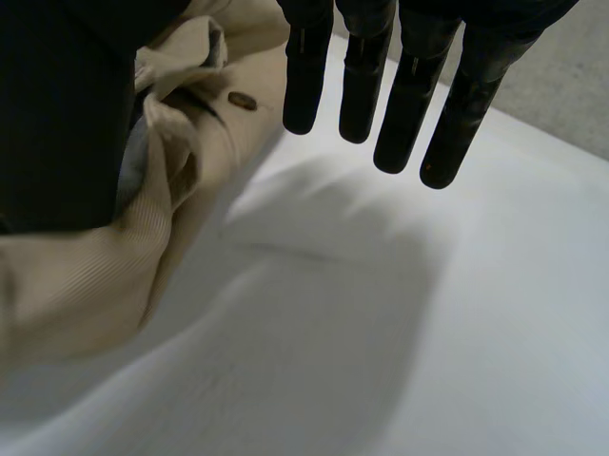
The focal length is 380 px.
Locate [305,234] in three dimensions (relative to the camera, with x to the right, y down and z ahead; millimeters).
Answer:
(2, 4, 163)

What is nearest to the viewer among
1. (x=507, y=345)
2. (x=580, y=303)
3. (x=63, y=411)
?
(x=63, y=411)

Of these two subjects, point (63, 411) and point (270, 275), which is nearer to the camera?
point (63, 411)

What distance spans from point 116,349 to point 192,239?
47mm

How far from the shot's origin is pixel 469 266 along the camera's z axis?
0.593ft

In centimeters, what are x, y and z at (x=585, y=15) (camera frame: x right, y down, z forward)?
(34.1, -25.1, 44.6)

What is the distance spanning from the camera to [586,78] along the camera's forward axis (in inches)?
18.34

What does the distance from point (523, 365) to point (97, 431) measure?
0.464 ft

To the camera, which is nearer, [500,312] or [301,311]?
[301,311]

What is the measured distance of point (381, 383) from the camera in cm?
11.6

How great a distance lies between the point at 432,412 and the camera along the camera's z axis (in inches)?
4.44

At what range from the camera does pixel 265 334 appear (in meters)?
0.117

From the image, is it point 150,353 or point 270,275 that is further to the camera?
point 270,275

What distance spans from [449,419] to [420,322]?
36 mm

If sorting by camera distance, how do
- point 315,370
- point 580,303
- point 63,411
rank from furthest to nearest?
point 580,303 > point 315,370 > point 63,411

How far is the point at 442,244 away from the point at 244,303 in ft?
0.369

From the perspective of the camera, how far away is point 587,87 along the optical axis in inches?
18.44

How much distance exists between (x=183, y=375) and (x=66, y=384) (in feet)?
0.089

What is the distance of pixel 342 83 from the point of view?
1.215 ft

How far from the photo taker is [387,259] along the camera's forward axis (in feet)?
0.543

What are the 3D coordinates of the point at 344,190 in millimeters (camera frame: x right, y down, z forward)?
(24, -19, 203)

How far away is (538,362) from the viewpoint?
14.3 centimetres

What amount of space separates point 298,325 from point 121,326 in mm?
53
